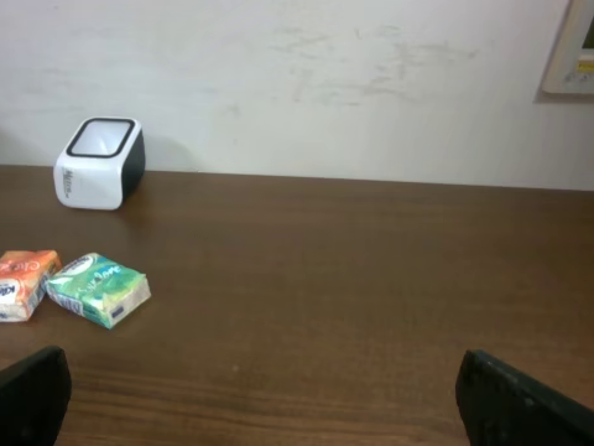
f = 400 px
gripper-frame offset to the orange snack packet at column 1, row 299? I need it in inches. left by 8.6 inches, down by 4.9 inches, forward by 7.9 inches
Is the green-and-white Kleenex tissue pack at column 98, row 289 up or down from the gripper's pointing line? down
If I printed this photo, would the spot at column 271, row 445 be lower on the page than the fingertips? yep
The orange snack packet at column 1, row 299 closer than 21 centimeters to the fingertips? nope
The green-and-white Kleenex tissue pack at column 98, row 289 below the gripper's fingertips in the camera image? nope
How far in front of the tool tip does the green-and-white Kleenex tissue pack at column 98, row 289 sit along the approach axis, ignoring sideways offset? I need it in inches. about 8.5 inches
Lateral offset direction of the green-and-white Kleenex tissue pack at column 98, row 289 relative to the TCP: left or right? left
